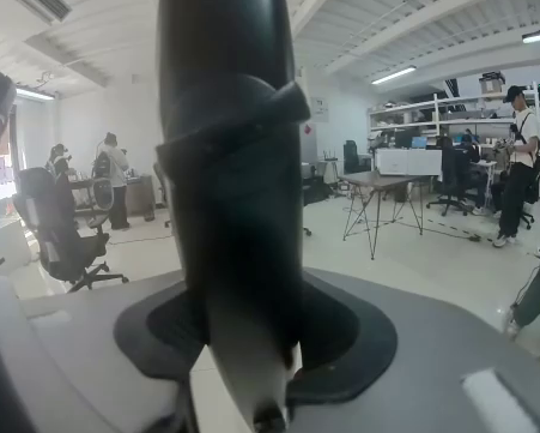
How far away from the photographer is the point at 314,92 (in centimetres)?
332.4

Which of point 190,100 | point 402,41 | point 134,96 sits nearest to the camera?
point 190,100

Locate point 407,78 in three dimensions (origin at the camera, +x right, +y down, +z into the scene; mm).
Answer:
(3435, -3032, 2931)

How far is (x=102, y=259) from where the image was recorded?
1.656 meters

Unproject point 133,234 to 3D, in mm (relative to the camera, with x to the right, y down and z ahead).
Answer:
(-2011, 363, 2325)

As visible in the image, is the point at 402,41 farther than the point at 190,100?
Yes

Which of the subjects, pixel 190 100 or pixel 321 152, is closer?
pixel 190 100

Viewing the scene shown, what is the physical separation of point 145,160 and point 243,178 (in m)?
3.942

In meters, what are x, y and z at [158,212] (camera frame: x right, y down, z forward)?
(-2.164, 0.011, 3.192)

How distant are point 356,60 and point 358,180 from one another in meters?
3.016

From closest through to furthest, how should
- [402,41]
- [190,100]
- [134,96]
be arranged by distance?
[190,100], [402,41], [134,96]

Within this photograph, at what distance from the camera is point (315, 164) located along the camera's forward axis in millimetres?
3500

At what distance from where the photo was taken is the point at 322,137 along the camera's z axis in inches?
146.23

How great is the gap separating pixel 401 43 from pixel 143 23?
4.279 m

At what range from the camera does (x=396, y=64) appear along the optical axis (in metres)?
2.720

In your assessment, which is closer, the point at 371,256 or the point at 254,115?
the point at 254,115

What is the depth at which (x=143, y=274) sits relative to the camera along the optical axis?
1573 millimetres

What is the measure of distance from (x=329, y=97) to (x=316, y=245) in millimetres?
3453

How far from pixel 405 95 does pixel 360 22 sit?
129.39 inches

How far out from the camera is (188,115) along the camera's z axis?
56 millimetres

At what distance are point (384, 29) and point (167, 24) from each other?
3.677 m

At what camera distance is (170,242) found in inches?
86.26

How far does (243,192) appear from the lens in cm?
6.1
